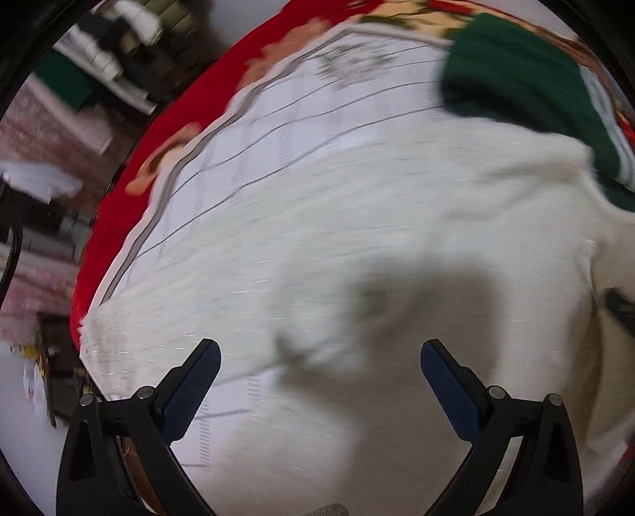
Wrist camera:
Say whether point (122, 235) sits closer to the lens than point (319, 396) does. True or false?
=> False
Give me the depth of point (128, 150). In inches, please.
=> 42.4in
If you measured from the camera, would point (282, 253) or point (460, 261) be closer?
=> Point (460, 261)
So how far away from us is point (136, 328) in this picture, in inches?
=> 9.8in
